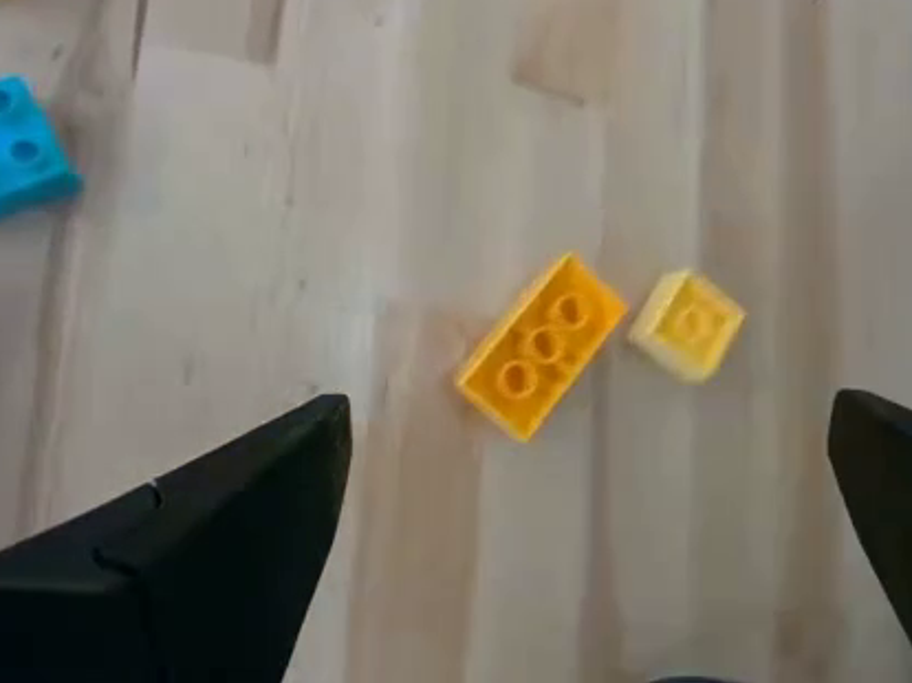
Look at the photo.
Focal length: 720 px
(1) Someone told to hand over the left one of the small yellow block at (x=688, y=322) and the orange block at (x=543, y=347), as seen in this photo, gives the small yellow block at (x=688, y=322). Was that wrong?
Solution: yes
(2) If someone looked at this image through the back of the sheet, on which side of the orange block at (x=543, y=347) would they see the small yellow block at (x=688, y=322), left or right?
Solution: left
